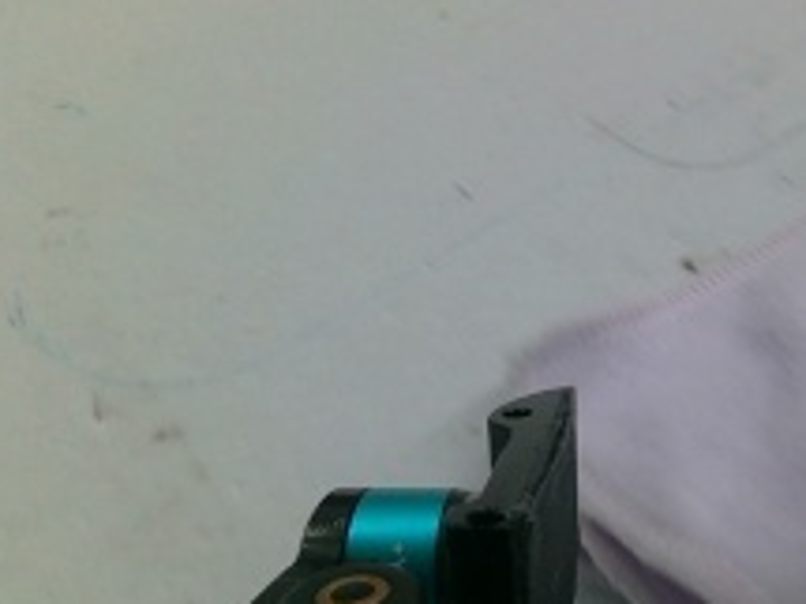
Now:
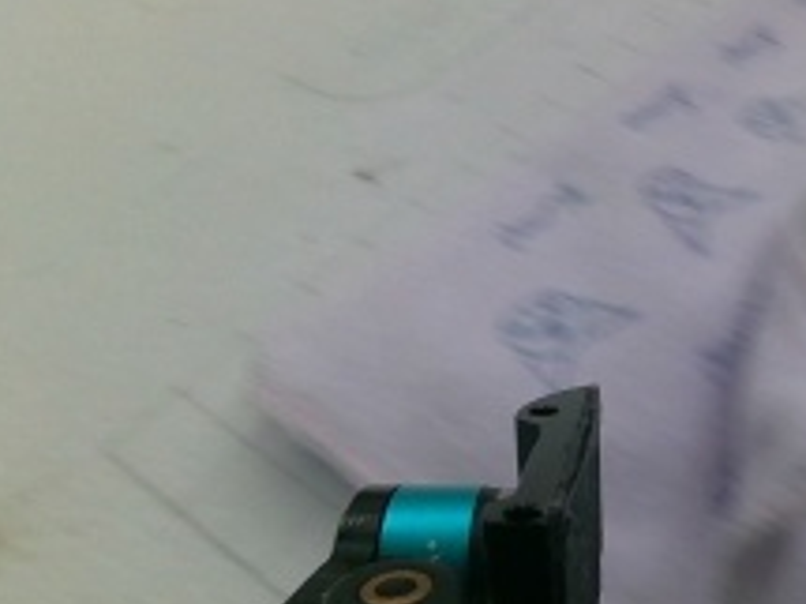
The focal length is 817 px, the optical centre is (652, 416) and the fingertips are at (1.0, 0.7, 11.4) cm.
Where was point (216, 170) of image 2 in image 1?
[516, 228]
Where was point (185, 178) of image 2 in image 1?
[481, 233]
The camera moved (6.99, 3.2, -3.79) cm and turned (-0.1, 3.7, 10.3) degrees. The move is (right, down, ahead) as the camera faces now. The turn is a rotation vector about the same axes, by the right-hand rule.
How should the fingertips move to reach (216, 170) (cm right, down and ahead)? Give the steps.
Match in image 1: (516, 228)
Lens distortion: small
Without the rotation = (516, 228) rotated by (0.1, -3.7, -10.3) degrees = (429, 256)
Shift in x = 429 - 216 = 213 px
Pixels from centre = 429 - 652 = -223 px
Depth = (focal length * move right - pixels from centre * move ahead) / shift = (817 * 6.99 - (-223) * (-3.79)) / 213 = (5710.83 - 845.17) / 213 = 4865.66 / 213 = 22.8 cm
Right of the camera ~ -12.3 cm
Down from the camera ~ -7.0 cm
Offset = (right, down, depth) - fingertips = (-12.3, -7.0, 22.8) - (1.0, 0.7, 11.4) = (-13.3, -7.7, 11.4) cm
Between the fingers? no
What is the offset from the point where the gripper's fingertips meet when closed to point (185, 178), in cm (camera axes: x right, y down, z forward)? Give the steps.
Match in image 1: (481, 233)
Lens distortion: small
Without the rotation = (481, 233) rotated by (0.1, -3.7, -10.3) degrees = (394, 267)
Shift in x = 394 - 185 = 209 px
Pixels from centre = 394 - 652 = -258 px
Depth = (focal length * move right - pixels from centre * move ahead) / shift = (817 * 6.99 - (-258) * (-3.79)) / 209 = (5710.83 - 977.82) / 209 = 4733.01 / 209 = 22.6 cm
Right of the camera ~ -13.1 cm
Down from the camera ~ -6.7 cm
Offset = (right, down, depth) - fingertips = (-13.1, -6.7, 22.6) - (1.0, 0.7, 11.4) = (-14.1, -7.4, 11.2) cm
Between the fingers? no
